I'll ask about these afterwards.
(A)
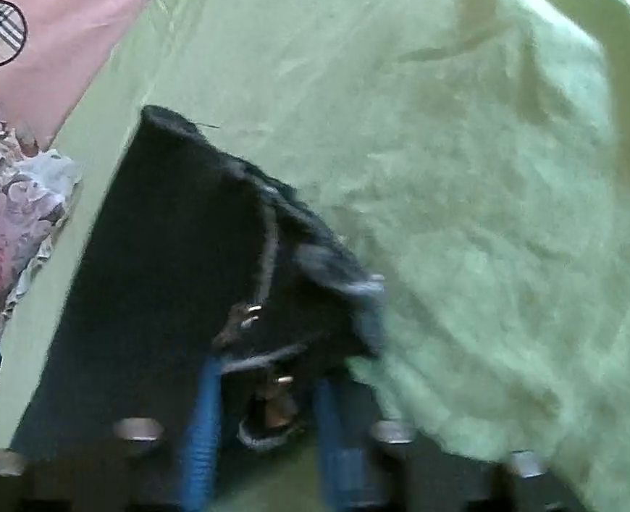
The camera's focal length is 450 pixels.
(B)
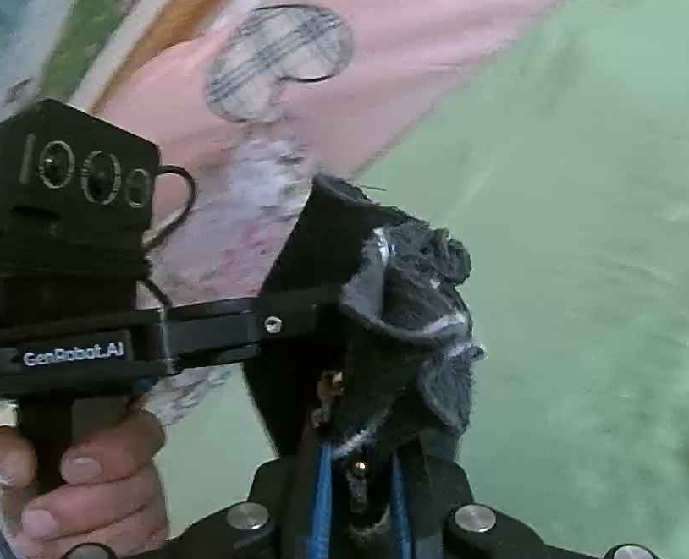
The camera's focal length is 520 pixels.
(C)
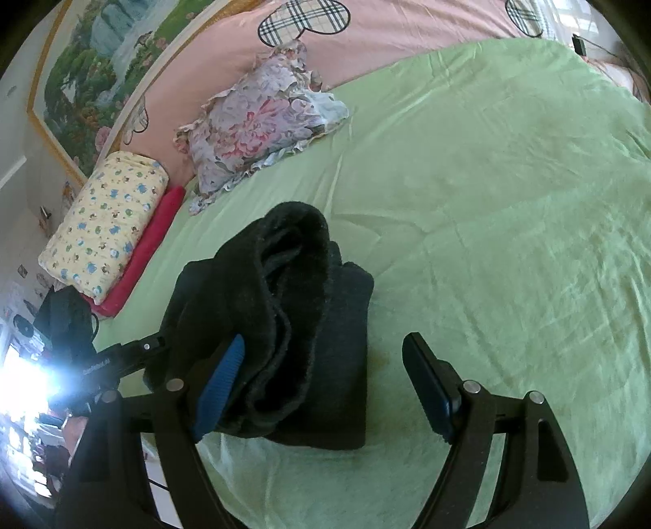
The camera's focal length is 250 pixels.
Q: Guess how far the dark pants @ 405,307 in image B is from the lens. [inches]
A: 4.3 inches
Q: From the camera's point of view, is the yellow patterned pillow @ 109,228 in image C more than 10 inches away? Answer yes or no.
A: yes
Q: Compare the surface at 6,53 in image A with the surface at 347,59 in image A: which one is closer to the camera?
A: the surface at 347,59 in image A
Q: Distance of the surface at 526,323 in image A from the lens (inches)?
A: 3.6 inches
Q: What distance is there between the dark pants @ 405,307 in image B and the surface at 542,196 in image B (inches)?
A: 12.5 inches
